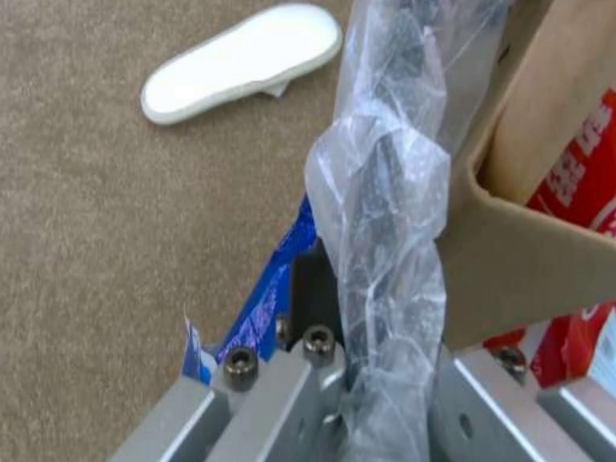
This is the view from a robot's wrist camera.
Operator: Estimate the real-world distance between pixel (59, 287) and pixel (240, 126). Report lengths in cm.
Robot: 23.1
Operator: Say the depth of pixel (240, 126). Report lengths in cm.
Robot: 47.2
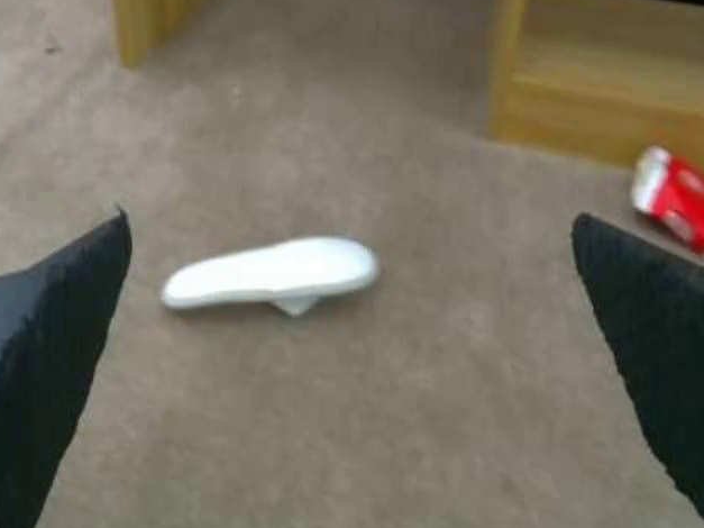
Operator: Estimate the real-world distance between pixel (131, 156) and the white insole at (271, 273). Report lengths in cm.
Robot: 34.1
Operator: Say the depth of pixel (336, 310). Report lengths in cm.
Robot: 66.5
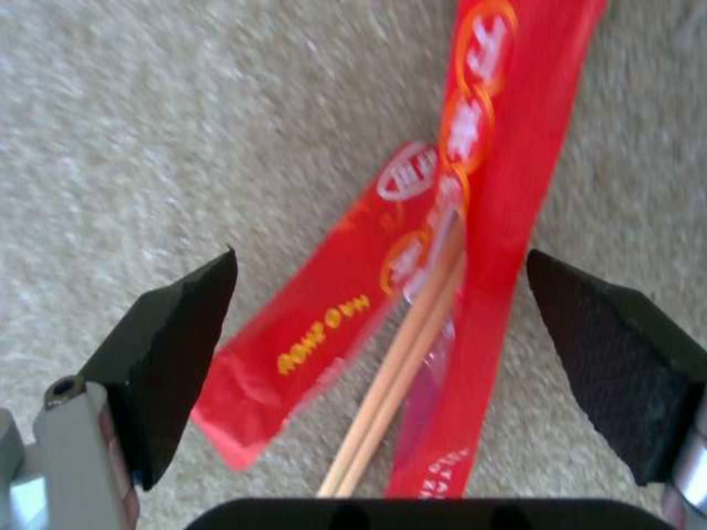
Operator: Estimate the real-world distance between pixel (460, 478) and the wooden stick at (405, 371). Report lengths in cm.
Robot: 3.7
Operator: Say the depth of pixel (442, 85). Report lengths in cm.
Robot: 12.4
